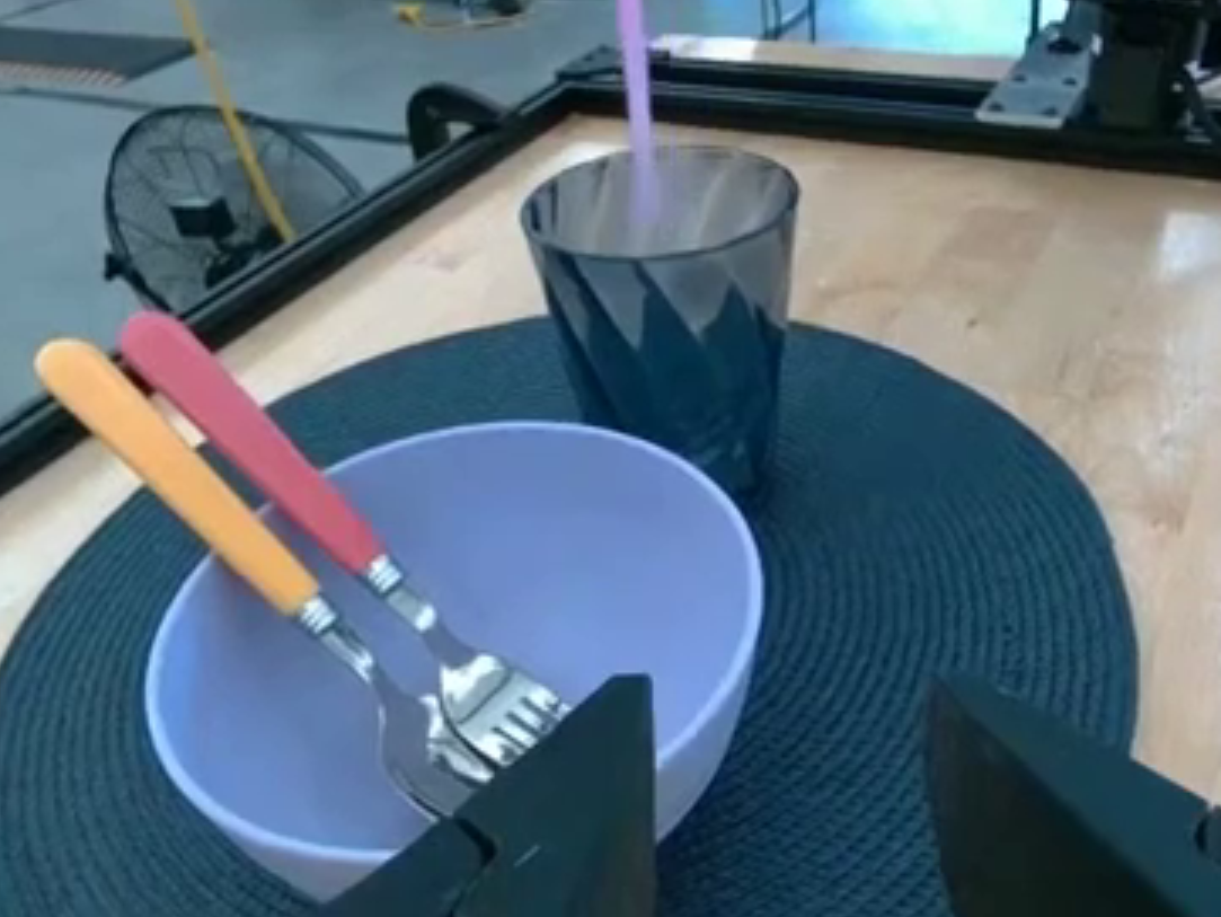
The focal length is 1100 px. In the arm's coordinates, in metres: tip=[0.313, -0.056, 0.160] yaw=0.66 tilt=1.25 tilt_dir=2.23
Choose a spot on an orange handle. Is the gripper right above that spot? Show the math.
Orange handle: pixel (79, 373)
Where the gripper would land: below the image
Gap right in the image ≈ -0.162 m
Gap up in the image ≈ 0.163 m
Image right, in the arm's axes = (cos(yaw), sin(yaw)) = (cos(0.66), sin(0.66)) = (0.790, 0.613)
Image up, in the arm's axes = (-sin(yaw), cos(yaw)) = (-0.613, 0.790)
Move = gap right * image right + gap up * image up = -0.162 * (0.790, 0.613) + 0.163 * (-0.613, 0.790) = (-0.228, 0.029) m
Goal = tip + move = (0.313, -0.056) + (-0.228, 0.029) = (0.085, -0.027) m
Length of the move = sqrt((-0.228)^2 + 0.029^2) = 0.230 m
Lined up (within 0.02 m)? 0.230 >= 0.02, so no
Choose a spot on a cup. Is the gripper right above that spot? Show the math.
Cup: pixel (688, 302)
Where the gripper would land: below the image
Gap right in the image ≈ -0.008 m
Gap up in the image ≈ 0.228 m
Image right, in the arm's axes = (cos(yaw), sin(yaw)) = (cos(0.66), sin(0.66)) = (0.790, 0.613)
Image up, in the arm's axes = (-sin(yaw), cos(yaw)) = (-0.613, 0.790)
Move = gap right * image right + gap up * image up = -0.008 * (0.790, 0.613) + 0.228 * (-0.613, 0.790) = (-0.146, 0.175) m
Goal = tip + move = (0.313, -0.056) + (-0.146, 0.175) = (0.167, 0.119) m
Length of the move = sqrt((-0.146)^2 + 0.175^2) = 0.228 m
Lined up (within 0.02 m)? 0.228 >= 0.02, so no
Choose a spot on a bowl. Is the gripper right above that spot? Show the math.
Bowl: pixel (576, 546)
Where the gripper would land: below the image
Gap right in the image ≈ -0.041 m
Gap up in the image ≈ 0.169 m
Image right, in the arm's axes = (cos(yaw), sin(yaw)) = (cos(0.66), sin(0.66)) = (0.790, 0.613)
Image up, in the arm's axes = (-sin(yaw), cos(yaw)) = (-0.613, 0.790)
Move = gap right * image right + gap up * image up = -0.041 * (0.790, 0.613) + 0.169 * (-0.613, 0.790) = (-0.136, 0.108) m
Goal = tip + move = (0.313, -0.056) + (-0.136, 0.108) = (0.177, 0.052) m
Length of the move = sqrt((-0.136)^2 + 0.108^2) = 0.174 m
Lined up (within 0.02 m)? 0.174 >= 0.02, so no
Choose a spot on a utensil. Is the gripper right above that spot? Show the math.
Utensil: pixel (502, 708)
Where the gripper would land: below the image
Gap right in the image ≈ -0.057 m
Gap up in the image ≈ 0.115 m
Image right, in the arm's axes = (cos(yaw), sin(yaw)) = (cos(0.66), sin(0.66)) = (0.790, 0.613)
Image up, in the arm's axes = (-sin(yaw), cos(yaw)) = (-0.613, 0.790)
Move = gap right * image right + gap up * image up = -0.057 * (0.790, 0.613) + 0.115 * (-0.613, 0.790) = (-0.116, 0.056) m
Goal = tip + move = (0.313, -0.056) + (-0.116, 0.056) = (0.197, 0.000) m
Length of the move = sqrt((-0.116)^2 + 0.056^2) = 0.129 m
Lined up (within 0.02 m)? 0.129 >= 0.02, so no
